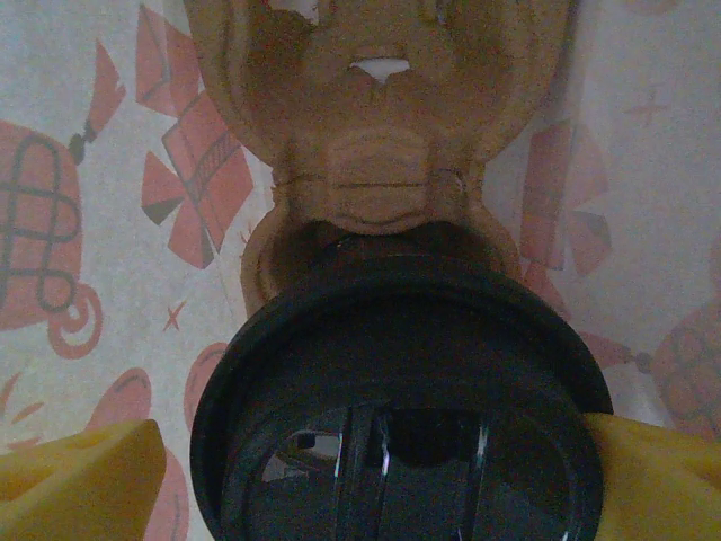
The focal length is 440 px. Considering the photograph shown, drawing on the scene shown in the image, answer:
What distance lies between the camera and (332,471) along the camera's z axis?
0.256 feet

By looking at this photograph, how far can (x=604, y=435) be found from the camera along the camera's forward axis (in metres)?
0.081

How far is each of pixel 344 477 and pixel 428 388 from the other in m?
0.024

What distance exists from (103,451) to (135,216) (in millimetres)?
96

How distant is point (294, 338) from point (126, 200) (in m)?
0.098

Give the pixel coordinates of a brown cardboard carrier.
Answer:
[383,169]

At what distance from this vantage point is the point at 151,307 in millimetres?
162

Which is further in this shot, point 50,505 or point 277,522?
point 277,522

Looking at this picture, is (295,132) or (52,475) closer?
(52,475)

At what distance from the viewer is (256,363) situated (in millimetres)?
89

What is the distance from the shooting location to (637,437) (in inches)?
3.01

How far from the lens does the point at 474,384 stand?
0.071m

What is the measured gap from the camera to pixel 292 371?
0.264 ft

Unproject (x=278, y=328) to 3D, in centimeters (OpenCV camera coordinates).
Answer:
(-1.6, 1.1, 8.6)

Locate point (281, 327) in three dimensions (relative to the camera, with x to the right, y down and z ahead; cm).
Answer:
(-1.6, 1.1, 8.6)

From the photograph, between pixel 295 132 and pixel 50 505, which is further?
pixel 295 132

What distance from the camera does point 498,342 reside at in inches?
3.23
